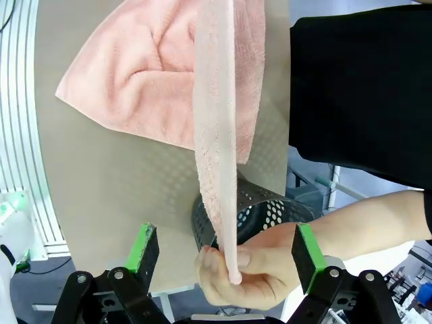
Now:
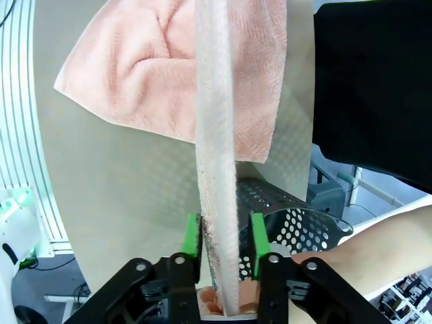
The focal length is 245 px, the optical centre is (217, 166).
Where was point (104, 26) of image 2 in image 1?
[103, 40]
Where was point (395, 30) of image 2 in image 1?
[362, 44]
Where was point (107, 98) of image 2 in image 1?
[105, 106]
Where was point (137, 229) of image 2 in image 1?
[131, 228]
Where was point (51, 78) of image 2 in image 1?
[52, 87]
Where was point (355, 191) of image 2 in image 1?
[333, 194]
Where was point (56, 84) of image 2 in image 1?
[57, 92]
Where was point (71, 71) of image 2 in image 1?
[72, 80]
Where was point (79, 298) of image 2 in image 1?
hidden
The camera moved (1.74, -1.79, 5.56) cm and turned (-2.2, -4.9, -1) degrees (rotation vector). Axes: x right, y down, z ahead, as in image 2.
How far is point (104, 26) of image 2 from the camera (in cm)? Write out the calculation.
In image 1: (103, 40)
Lens distortion: too large to triangulate
Estimated depth ≈ 36.7 cm
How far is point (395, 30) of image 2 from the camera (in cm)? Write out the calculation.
In image 1: (362, 44)
Lens distortion: too large to triangulate
Estimated depth ≈ 29.0 cm
